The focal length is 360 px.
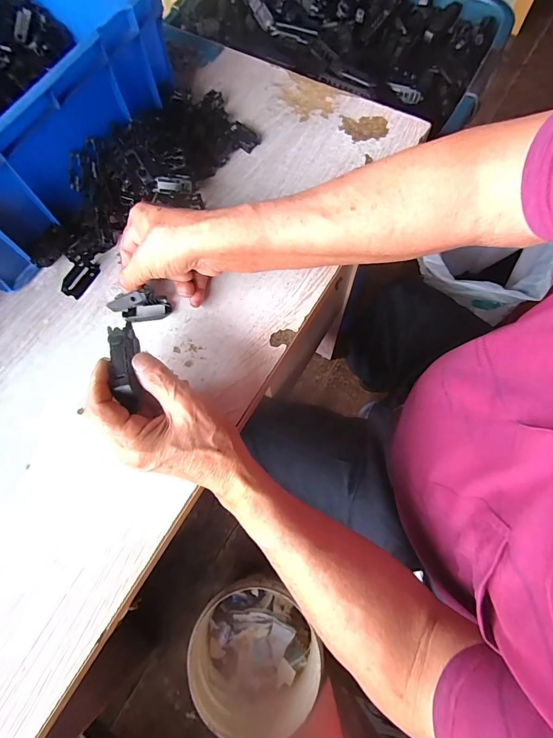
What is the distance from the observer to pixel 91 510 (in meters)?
0.323

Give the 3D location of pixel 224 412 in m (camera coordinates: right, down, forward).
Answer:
(-0.049, 0.042, 0.347)

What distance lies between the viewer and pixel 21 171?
1.176 feet

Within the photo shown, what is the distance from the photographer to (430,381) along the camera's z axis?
390 mm

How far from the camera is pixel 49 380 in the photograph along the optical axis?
0.365 meters

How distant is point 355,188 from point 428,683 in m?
0.367

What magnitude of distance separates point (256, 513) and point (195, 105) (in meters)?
0.480

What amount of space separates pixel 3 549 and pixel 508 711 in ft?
1.255

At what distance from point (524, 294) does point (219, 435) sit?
0.660 metres

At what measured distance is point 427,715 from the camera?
0.258 meters

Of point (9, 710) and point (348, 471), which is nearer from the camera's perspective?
point (9, 710)

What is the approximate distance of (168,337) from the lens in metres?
0.375

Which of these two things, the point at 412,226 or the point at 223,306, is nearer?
the point at 412,226

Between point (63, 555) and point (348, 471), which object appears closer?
point (63, 555)

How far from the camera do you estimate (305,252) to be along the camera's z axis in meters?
0.304

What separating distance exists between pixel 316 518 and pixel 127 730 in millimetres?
1006

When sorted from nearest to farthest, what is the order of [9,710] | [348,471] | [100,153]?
1. [9,710]
2. [100,153]
3. [348,471]

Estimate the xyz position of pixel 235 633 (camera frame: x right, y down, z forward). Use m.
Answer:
(-0.095, 0.607, 0.837)

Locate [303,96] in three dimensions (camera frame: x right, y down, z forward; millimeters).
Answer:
(36, -361, 482)

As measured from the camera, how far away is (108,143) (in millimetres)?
396

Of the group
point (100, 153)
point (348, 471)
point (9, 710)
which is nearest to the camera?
point (9, 710)

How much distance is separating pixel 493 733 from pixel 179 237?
1.285 ft

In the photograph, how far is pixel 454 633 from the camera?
28.3cm
